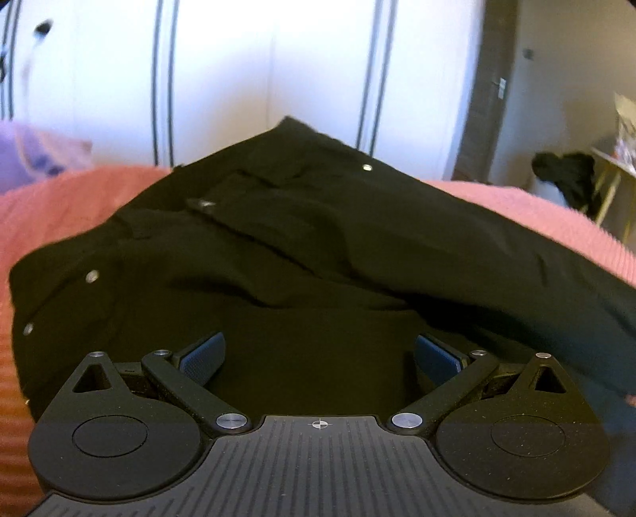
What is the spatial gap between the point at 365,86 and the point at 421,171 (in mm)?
459

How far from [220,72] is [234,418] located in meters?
1.105

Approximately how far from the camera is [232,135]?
3.214 ft

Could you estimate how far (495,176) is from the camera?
2.042m

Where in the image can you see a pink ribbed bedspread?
[59,198]

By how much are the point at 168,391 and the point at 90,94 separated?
4.010 feet

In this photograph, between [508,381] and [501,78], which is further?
[501,78]

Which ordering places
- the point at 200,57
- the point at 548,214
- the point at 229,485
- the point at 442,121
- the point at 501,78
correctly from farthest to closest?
the point at 501,78, the point at 442,121, the point at 200,57, the point at 548,214, the point at 229,485

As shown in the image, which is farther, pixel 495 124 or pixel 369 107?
pixel 495 124

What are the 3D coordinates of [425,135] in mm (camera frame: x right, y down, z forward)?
(459, -575, 1140)

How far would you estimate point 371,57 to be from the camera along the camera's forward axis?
91.0 centimetres

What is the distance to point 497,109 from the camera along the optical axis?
1863 mm

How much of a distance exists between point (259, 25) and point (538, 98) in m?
1.949

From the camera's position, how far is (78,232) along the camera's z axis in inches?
9.99

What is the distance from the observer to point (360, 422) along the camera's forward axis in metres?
0.063

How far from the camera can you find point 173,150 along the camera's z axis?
950 mm

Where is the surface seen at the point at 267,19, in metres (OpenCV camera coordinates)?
(-0.176, -0.871, 0.758)

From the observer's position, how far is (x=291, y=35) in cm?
81.4
